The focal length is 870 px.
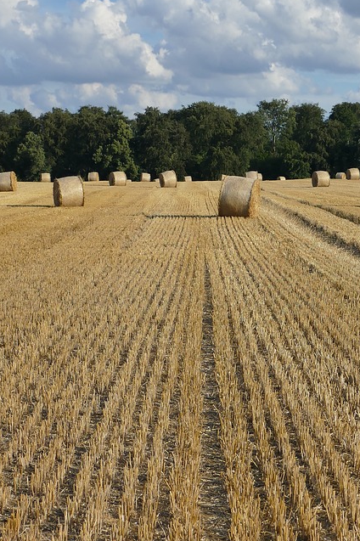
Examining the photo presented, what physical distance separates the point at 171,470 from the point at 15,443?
1.37m

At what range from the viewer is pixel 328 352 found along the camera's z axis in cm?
990

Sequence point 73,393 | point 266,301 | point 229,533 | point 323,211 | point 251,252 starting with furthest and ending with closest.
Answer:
point 323,211, point 251,252, point 266,301, point 73,393, point 229,533

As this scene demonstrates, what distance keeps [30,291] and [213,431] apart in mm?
7766

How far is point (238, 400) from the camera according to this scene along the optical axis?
8.03 metres

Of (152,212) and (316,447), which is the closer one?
(316,447)

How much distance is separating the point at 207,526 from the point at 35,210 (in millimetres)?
31182

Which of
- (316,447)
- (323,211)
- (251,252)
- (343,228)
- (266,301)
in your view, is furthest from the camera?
(323,211)

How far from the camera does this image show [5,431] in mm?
7311

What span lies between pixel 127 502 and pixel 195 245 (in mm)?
16728

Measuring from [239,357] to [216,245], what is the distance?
1217 cm

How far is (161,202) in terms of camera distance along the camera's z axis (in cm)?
4003

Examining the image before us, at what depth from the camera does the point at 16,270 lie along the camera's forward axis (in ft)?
55.9

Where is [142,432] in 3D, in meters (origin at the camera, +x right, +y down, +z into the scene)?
(-0.31, 1.34, 7.13)

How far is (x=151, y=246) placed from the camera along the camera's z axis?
71.1ft

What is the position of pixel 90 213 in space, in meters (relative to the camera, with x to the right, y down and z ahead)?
(-3.39, -2.15, 33.30)

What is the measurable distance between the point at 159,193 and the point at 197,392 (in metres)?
41.2

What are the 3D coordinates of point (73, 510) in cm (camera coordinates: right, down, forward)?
(-68, 154, 552)

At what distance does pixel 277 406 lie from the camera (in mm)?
7755

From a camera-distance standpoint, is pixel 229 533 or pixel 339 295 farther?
pixel 339 295

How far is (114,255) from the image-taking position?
65.2ft

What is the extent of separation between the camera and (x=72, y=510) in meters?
5.51

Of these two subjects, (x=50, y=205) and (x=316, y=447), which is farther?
(x=50, y=205)
